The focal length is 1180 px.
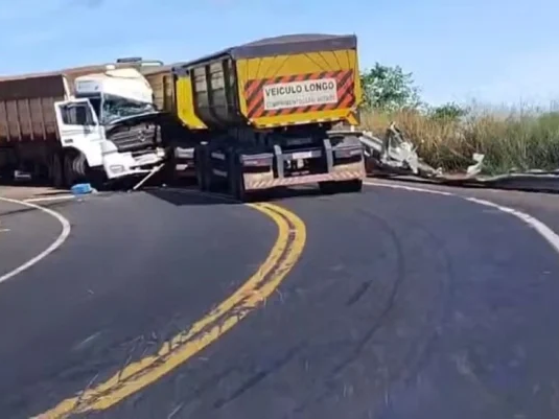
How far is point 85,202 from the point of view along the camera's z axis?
2580 cm

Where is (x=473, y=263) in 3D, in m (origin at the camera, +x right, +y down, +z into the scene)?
(1.89, 0.53, 11.49)

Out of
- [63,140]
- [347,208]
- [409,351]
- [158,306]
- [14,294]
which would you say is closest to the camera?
[409,351]

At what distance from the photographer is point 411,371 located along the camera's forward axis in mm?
7260

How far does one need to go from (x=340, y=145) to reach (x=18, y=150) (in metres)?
14.9

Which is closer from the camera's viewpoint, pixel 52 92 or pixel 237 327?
pixel 237 327

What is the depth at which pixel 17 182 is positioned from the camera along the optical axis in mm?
35599

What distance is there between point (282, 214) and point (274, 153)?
3.66 meters

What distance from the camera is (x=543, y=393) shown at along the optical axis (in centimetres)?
665

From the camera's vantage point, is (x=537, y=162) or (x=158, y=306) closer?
(x=158, y=306)

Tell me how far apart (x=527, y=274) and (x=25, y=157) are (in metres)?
25.4

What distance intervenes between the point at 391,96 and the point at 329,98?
2512cm

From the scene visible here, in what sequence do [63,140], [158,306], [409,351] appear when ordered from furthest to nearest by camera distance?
[63,140] > [158,306] > [409,351]

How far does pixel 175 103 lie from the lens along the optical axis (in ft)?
92.5

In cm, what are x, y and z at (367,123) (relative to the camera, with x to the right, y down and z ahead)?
(235, -230, 3166)

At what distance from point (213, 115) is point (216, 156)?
1152mm

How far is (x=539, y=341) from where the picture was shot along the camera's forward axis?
7.90 meters

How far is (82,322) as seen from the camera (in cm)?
983

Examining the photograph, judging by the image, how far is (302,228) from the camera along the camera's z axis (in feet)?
52.7

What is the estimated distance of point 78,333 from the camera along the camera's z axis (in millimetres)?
9298

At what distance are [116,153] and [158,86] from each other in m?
2.41

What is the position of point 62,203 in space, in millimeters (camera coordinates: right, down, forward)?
(-4846, -140, 26205)

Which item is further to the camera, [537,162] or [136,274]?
[537,162]
